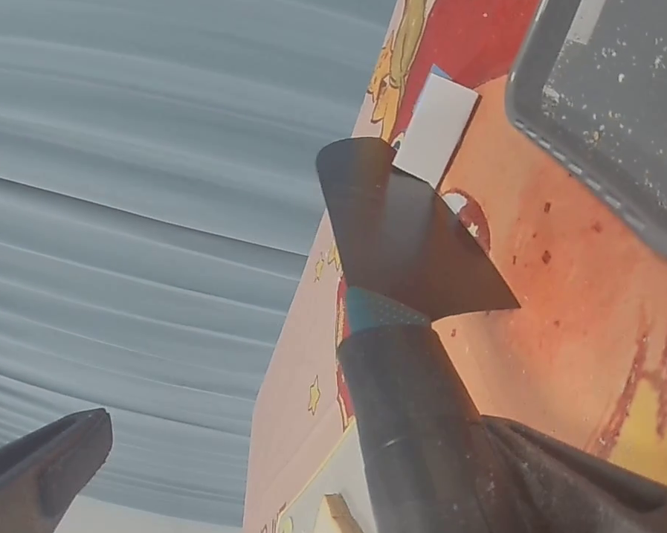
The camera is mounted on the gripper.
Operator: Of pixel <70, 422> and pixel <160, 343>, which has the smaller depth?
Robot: That's pixel <70, 422>.
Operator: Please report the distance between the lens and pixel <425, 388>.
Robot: I'd estimate 3.6 inches.
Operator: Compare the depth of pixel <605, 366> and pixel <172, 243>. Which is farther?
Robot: Pixel <172, 243> is the farther one.
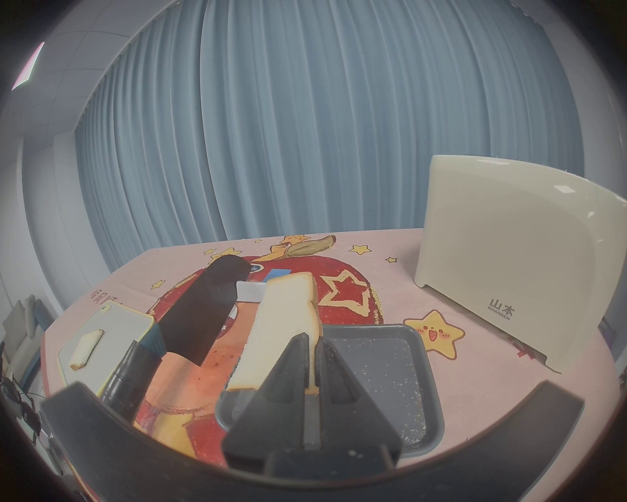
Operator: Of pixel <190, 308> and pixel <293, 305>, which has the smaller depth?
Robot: That's pixel <293, 305>.
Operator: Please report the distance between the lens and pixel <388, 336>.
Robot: I'd estimate 5.5 inches.
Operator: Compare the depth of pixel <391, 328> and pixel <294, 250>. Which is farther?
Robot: Pixel <294, 250> is the farther one.
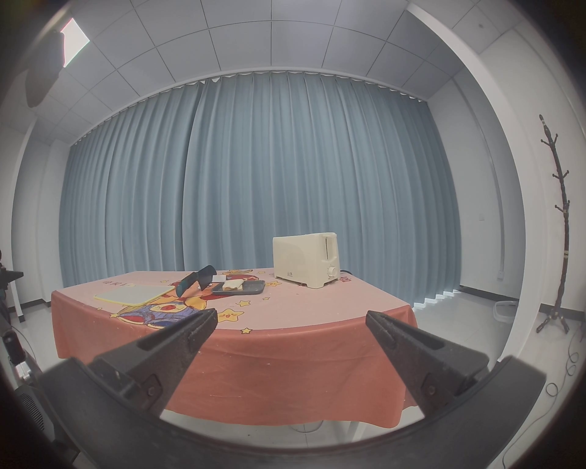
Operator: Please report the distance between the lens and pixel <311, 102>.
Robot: I'd estimate 54.0 inches.
